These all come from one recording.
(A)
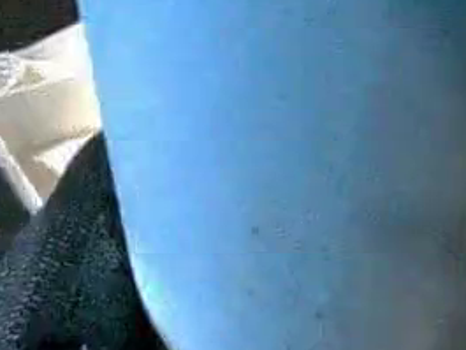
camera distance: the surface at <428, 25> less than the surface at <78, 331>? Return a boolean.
True
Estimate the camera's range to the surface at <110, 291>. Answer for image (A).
81 mm.
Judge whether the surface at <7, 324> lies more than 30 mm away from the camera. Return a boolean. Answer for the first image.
True
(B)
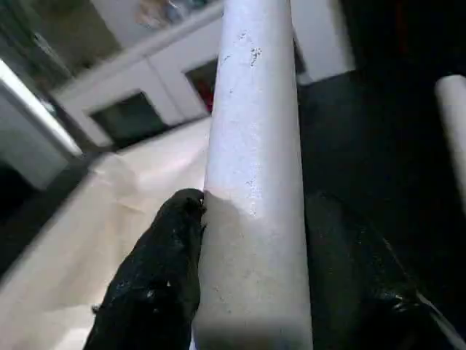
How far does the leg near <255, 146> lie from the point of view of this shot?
100 mm.
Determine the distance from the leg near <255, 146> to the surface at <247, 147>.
3 mm.
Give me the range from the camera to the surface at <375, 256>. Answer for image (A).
59 mm.
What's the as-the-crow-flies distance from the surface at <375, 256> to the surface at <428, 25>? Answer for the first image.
23 mm.
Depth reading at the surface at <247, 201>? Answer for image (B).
90 mm.
